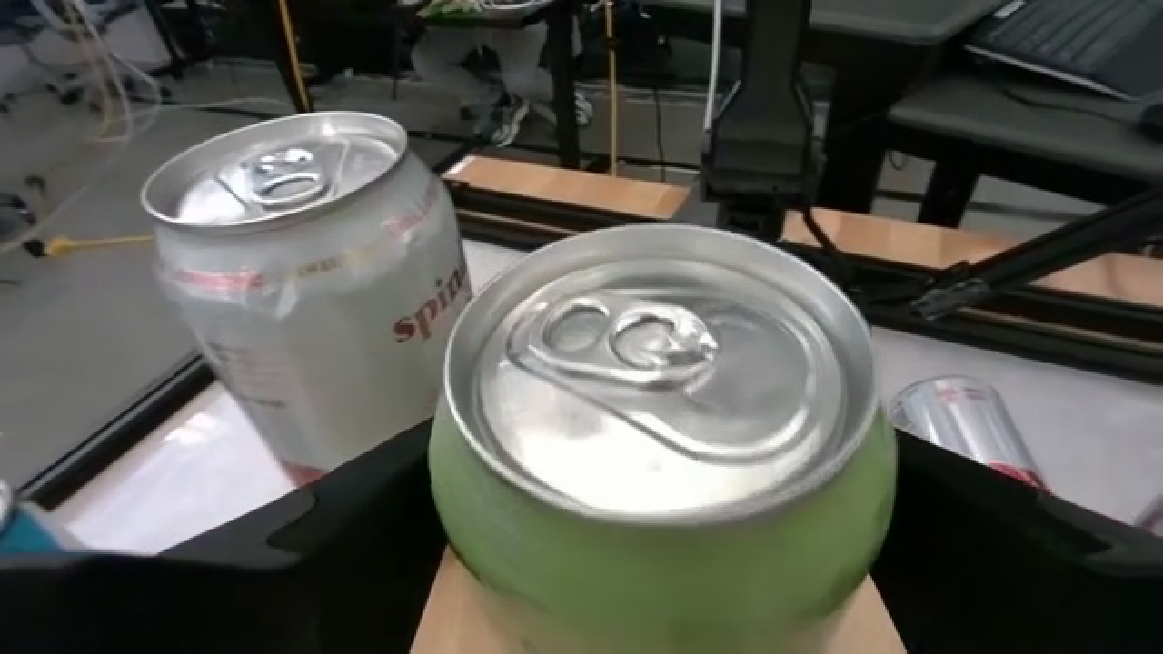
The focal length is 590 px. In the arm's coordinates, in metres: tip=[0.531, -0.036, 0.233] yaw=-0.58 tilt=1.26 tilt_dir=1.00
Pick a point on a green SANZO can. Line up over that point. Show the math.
Green SANZO can: at (664, 451)
Going straight down, the gripper lands at: (640, 435)
Error right in the image ≈ 0.000 m
Error up in the image ≈ -0.029 m
Image right, in the arm's axes = (cos(yaw), sin(yaw)) = (cos(-0.58), sin(-0.58)) = (0.836, -0.548)
Image up, in the arm's axes = (-sin(yaw), cos(yaw)) = (0.548, 0.836)
Move = error right × image right + error up × image up = 0.000 × (0.836, -0.548) + (-0.029) × (0.548, 0.836) = (-0.016, -0.024) m
Goal = tip + move = (0.531, -0.036) + (-0.016, -0.024) = (0.515, -0.060) m
Distance to move = √((-0.016)² + (-0.024)²) = 0.029 m
Lined up before the move (within 0.02 m)? 0.029 ≥ 0.02, so no
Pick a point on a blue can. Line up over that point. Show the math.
Blue can: at (29, 536)
Going straight down, the gripper lands at: (640, 435)
Error right in the image ≈ -0.237 m
Error up in the image ≈ 0.057 m (measured parallel to the ground, though from here the point appears below the landing spot)
Image right, in the arm's axes = (cos(yaw), sin(yaw)) = (cos(-0.58), sin(-0.58)) = (0.836, -0.548)
Image up, in the arm's axes = (-sin(yaw), cos(yaw)) = (0.548, 0.836)
Move = error right × image right + error up × image up = -0.237 × (0.836, -0.548) + 0.057 × (0.548, 0.836) = (-0.167, 0.178) m
Goal = tip + move = (0.531, -0.036) + (-0.167, 0.178) = (0.364, 0.142) m
Distance to move = √((-0.167)² + 0.178²) = 0.244 m
Lined up before the move (within 0.02 m)? 0.244 ≥ 0.02, so no
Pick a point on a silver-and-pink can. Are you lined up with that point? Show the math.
Silver-and-pink can: at (313, 255)
Going straight down, the gripper lands at: (640, 435)
Error right in the image ≈ -0.063 m
Error up in the image ≈ 0.022 m
Image right, in the arm's axes = (cos(yaw), sin(yaw)) = (cos(-0.58), sin(-0.58)) = (0.836, -0.548)
Image up, in the arm's axes = (-sin(yaw), cos(yaw)) = (0.548, 0.836)
Move = error right × image right + error up × image up = -0.063 × (0.836, -0.548) + 0.022 × (0.548, 0.836) = (-0.041, 0.053) m
Goal = tip + move = (0.531, -0.036) + (-0.041, 0.053) = (0.490, 0.017) m
Distance to move = √((-0.041)² + 0.053²) = 0.067 m
Lined up (within 0.02 m)? 0.067 ≥ 0.02, so no
